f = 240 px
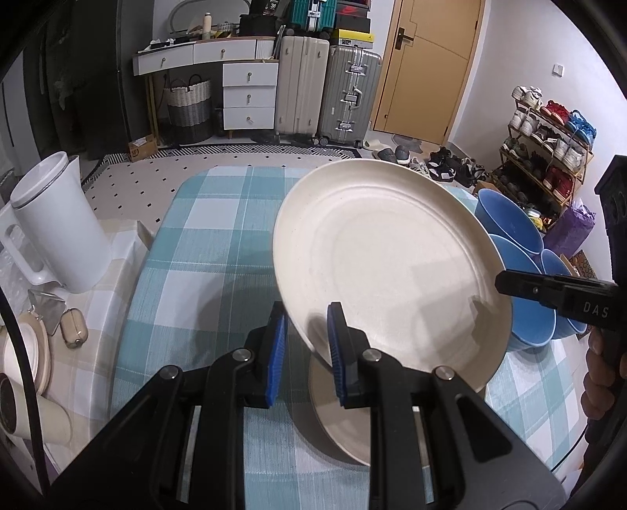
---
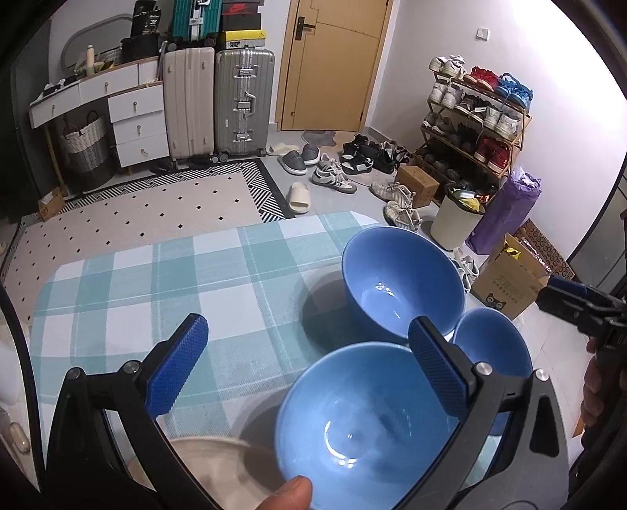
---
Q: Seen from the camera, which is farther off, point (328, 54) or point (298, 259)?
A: Point (328, 54)
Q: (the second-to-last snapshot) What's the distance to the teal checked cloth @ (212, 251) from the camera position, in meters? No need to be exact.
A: 0.4 m
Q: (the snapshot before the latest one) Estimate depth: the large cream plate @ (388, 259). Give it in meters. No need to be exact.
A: 0.2 m
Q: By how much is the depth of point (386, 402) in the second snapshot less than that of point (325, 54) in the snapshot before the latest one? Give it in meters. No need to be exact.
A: 1.1 m
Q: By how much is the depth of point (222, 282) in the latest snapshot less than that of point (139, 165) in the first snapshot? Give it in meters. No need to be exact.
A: 1.1 m
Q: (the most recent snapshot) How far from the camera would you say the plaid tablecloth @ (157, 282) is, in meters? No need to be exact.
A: 0.4 m
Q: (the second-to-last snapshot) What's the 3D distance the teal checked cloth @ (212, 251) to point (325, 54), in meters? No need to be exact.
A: 1.8 m
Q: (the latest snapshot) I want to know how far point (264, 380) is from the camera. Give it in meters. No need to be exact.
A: 0.3 m
